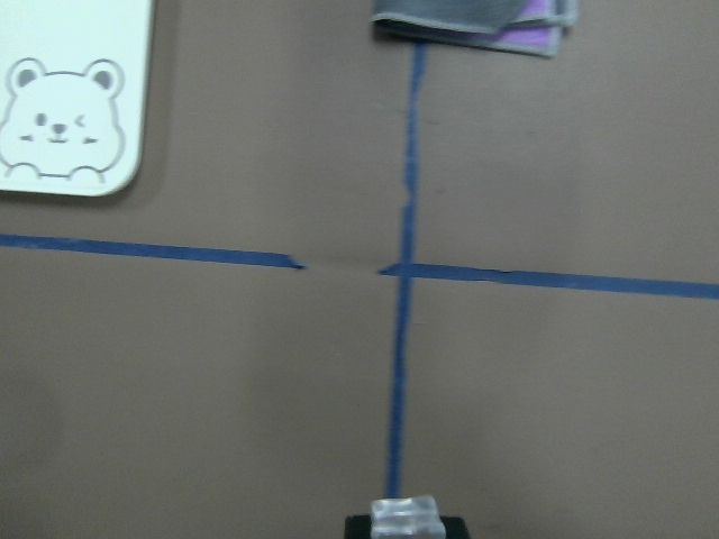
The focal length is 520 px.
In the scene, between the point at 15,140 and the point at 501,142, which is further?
the point at 15,140

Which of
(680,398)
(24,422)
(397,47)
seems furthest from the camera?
(24,422)

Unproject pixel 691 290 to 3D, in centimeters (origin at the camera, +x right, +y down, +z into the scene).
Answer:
(22.0, 1.5, 34.5)

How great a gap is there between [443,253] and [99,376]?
0.910 ft

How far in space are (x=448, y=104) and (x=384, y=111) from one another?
0.05m

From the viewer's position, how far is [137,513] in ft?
1.28

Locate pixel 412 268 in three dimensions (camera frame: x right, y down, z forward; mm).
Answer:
(37, 1, 370)

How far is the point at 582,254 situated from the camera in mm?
355

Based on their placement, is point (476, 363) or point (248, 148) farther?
point (248, 148)

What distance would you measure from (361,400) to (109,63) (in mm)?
327

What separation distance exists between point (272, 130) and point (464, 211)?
0.15 meters

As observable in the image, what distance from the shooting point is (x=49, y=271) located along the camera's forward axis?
40.9 centimetres

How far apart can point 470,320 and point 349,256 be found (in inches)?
3.80

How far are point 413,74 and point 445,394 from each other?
231 mm

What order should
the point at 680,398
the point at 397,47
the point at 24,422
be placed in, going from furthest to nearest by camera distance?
the point at 24,422, the point at 397,47, the point at 680,398

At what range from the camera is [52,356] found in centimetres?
40.5

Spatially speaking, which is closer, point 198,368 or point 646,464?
point 646,464

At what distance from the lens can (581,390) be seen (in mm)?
351

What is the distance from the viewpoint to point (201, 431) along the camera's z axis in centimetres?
38.6

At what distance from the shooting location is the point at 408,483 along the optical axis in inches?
14.31

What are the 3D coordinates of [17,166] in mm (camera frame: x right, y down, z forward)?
(-275, -81, 415)

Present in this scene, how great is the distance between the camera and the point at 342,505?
36.9 cm

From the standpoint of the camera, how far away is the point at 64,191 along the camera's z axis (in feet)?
1.32
